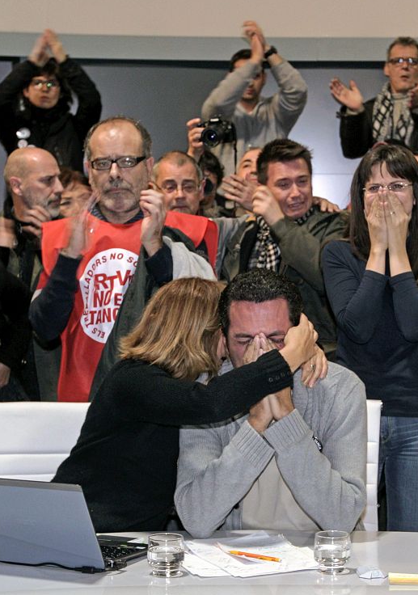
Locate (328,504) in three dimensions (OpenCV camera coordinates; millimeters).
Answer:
(253, 438, 2031)

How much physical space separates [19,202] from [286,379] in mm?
1851

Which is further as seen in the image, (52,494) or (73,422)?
(73,422)

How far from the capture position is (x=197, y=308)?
2.26m

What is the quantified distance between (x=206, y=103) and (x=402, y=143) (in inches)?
52.9

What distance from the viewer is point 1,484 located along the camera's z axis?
1.71 m

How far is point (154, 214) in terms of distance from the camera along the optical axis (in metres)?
2.98

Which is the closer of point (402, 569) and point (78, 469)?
point (402, 569)

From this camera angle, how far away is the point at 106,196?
3.17 m

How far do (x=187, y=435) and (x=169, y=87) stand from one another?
3.56 m

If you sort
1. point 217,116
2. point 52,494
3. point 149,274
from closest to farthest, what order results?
1. point 52,494
2. point 149,274
3. point 217,116

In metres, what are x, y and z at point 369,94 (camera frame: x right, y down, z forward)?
(0.87, -1.10, 5.23)

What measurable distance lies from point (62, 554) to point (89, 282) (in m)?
1.51

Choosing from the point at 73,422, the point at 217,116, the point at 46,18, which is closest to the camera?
the point at 73,422

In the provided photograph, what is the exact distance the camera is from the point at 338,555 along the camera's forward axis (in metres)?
1.78

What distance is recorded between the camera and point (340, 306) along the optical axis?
2.86 metres

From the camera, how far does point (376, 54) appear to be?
535 cm

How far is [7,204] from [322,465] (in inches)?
79.8

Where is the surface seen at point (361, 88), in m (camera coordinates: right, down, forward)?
(0.84, -1.15, 5.30)

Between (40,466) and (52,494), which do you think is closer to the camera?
(52,494)

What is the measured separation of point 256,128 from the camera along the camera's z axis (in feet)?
15.2

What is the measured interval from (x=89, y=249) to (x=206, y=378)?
1022 millimetres

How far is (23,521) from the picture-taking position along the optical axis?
5.66 feet
